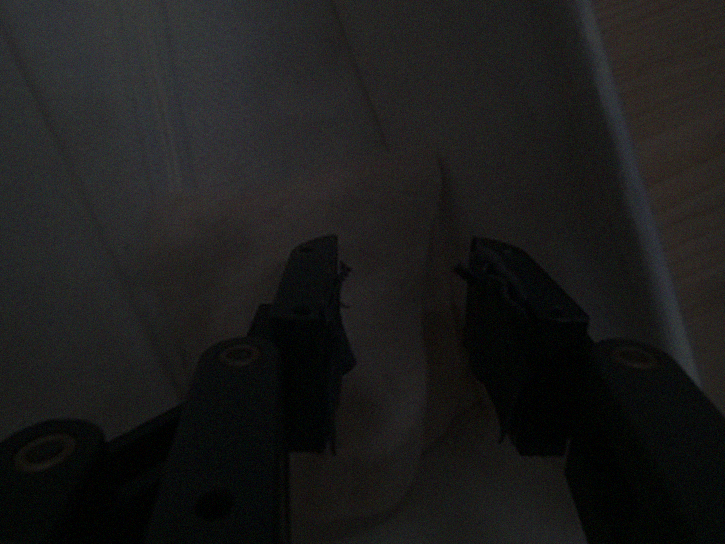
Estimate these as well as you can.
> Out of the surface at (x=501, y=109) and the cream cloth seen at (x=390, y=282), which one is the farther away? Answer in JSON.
{"result": "cream cloth seen at (x=390, y=282)"}
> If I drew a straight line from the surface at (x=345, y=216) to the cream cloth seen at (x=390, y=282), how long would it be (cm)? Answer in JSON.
{"result_cm": 2.2}
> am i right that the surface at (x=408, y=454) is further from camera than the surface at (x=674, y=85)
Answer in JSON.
{"result": false}
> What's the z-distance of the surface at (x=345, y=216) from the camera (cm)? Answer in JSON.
{"result_cm": 13.1}
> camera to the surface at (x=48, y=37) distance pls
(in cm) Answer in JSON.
{"result_cm": 13.5}
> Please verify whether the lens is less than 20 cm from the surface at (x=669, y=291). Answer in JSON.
{"result": true}
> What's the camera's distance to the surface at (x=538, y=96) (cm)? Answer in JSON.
{"result_cm": 9.8}
